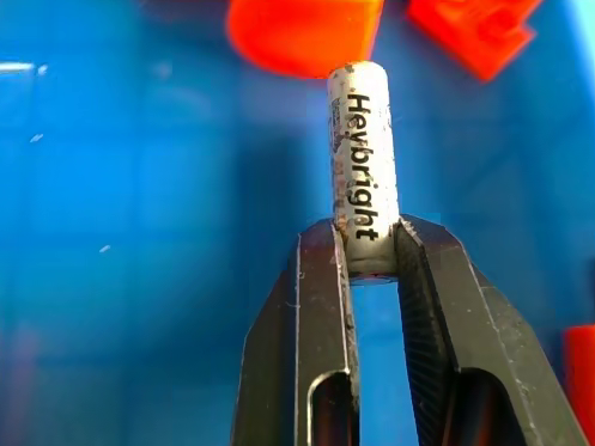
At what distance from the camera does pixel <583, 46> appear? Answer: 126 millimetres
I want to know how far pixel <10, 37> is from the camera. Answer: 124 millimetres
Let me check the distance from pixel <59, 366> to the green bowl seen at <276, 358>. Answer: not in frame
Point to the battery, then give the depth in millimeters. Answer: <362, 165>, 95 millimetres
